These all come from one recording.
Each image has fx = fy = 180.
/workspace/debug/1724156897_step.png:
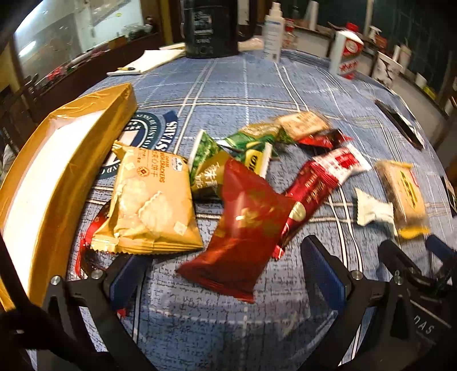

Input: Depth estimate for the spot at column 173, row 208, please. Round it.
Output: 10 centimeters
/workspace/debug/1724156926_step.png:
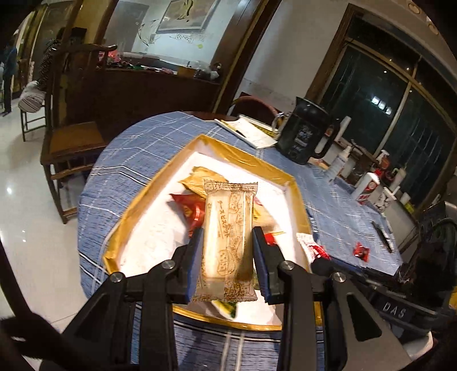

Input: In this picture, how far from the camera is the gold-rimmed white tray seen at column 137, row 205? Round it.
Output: 17 centimeters
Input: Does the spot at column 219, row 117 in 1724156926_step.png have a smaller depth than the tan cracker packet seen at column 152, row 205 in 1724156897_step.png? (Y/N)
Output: N
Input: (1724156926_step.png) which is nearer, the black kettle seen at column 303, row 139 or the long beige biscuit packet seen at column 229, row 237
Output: The long beige biscuit packet
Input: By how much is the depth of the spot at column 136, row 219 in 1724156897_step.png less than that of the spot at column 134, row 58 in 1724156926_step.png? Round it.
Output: 86 centimeters
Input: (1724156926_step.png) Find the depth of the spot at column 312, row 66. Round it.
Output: 133 centimeters
